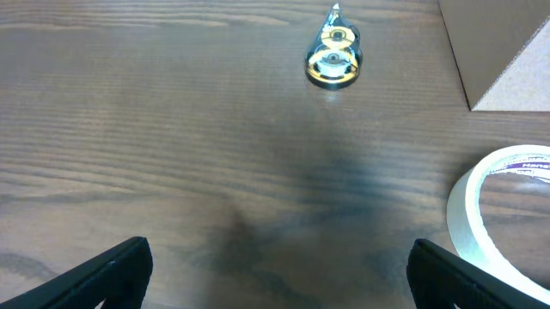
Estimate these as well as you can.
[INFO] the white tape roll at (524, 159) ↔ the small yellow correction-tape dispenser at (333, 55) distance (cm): 14.6
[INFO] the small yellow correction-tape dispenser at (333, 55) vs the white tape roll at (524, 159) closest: white tape roll
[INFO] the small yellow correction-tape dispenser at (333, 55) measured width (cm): 4.5
